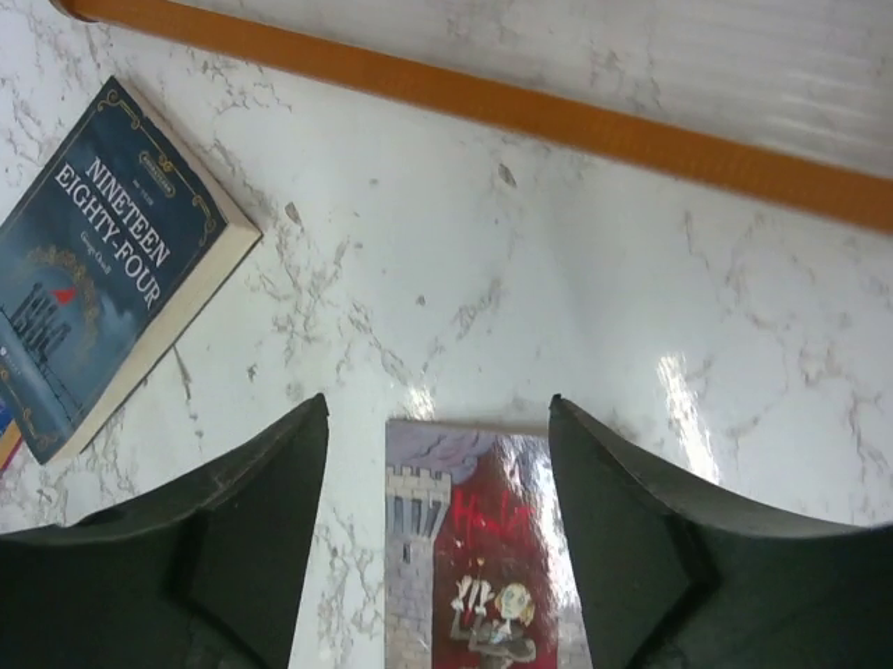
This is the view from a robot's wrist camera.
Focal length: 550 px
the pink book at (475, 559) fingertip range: 17.7cm.
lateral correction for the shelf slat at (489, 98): Right.
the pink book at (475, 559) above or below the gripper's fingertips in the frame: Below.
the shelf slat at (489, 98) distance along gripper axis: 17.7cm.
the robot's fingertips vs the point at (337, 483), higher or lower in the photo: Higher.
